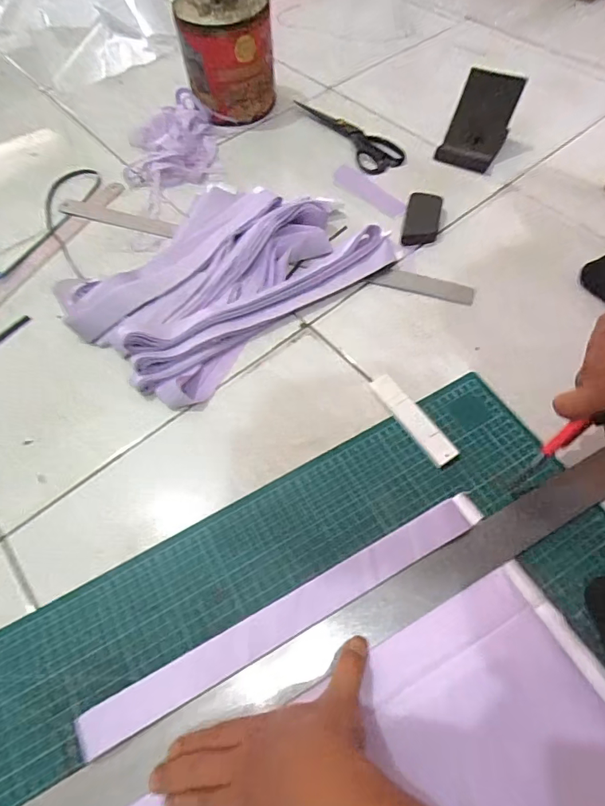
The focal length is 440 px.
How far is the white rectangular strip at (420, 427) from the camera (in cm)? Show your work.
Opposite edges: (377, 377), (450, 462)
Real size ≈ 12.1 cm
Apparent size = √((450 − 377)² + (462 − 377)²) = 112 px
Depth = focal length × real size / apparent size = 440 × 12.1 / 112 = 47.5 cm
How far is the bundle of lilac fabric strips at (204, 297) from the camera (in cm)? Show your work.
Opposite edges: (146, 395), (375, 226)
Real size ≈ 37.5 cm
Apparent size = √((375 − 146)² + (395 − 226)²) = 285 px
Depth = focal length × real size / apparent size = 440 × 37.5 / 285 = 57.9 cm
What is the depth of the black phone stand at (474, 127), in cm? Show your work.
Opposite edges: (503, 73), (461, 168)
Real size ≈ 16.1 cm
Apparent size = √((503 − 461)² + (168 − 73)²) = 104 px
Depth = focal length × real size / apparent size = 440 × 16.1 / 104 = 68.1 cm
